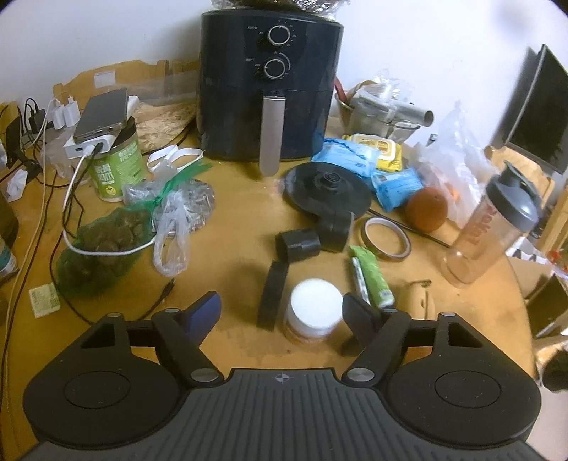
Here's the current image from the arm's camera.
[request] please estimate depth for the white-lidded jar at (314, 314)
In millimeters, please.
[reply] approximately 219 millimeters
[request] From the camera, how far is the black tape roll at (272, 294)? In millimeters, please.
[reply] approximately 239 millimeters
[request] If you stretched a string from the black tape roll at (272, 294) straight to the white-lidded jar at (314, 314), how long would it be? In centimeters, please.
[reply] approximately 4.4 centimeters
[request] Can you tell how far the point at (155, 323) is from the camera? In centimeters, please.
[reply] approximately 8.5 centimeters
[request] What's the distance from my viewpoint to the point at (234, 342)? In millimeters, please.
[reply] approximately 238 millimeters
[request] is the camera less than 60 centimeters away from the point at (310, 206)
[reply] yes
